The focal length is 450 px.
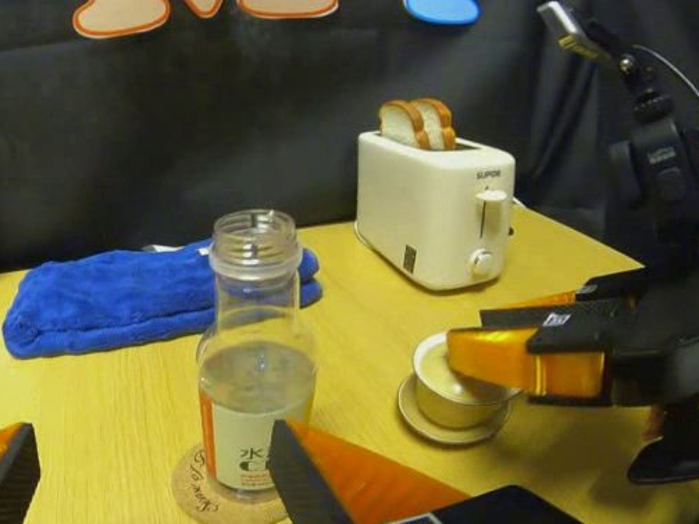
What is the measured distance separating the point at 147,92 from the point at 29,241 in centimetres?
26.2

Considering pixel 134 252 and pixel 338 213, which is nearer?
pixel 134 252

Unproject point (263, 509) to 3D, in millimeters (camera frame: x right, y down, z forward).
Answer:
(-32, 157, 214)

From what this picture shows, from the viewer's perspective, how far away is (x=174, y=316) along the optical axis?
38.2 centimetres

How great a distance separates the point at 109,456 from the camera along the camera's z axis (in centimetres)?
23.4

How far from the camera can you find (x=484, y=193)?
17.09 inches

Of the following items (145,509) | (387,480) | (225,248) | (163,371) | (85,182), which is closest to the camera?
(387,480)

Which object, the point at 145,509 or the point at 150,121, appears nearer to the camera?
the point at 145,509

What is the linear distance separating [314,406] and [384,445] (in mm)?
63

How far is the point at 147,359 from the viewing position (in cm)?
34.0

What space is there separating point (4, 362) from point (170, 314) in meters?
0.16

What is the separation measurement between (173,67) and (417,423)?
0.46m

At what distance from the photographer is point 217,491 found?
218 mm

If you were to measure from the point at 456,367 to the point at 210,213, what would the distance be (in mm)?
399

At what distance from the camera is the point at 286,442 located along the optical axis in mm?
142

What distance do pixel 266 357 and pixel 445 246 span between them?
0.31 metres

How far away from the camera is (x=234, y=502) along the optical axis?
21.5 cm

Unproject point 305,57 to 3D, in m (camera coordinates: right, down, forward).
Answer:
(-0.035, -0.287, 0.509)

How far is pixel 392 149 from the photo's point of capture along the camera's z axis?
492 mm

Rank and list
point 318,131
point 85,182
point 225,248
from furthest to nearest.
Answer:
point 318,131 > point 85,182 > point 225,248

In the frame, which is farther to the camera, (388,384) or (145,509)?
(388,384)

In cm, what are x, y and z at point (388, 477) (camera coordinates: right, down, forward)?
(1.8, 6.8, 11.6)

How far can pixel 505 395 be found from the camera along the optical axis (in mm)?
270
